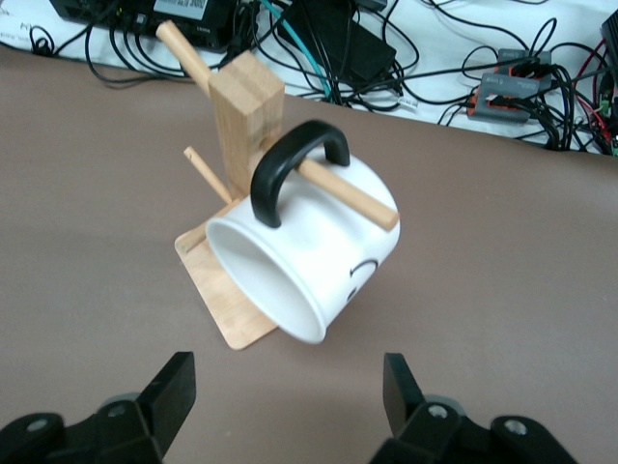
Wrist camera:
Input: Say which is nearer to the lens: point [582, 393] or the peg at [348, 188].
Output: peg at [348, 188]
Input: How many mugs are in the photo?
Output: Just one
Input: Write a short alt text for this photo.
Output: A white mug with a black handle hangs on a wooden stand on a brown surface, with gripper jaws in front and tangled cables behind.
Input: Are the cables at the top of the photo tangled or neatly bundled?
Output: The cables are tangled and messy.
